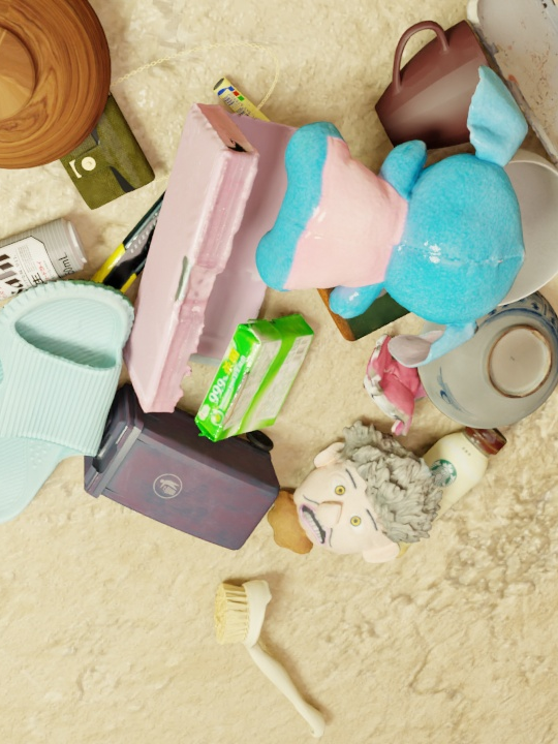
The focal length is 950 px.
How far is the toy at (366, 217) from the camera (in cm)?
69.0
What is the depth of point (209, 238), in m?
0.702
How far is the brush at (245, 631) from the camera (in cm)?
102.0
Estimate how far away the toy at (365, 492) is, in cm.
90.3
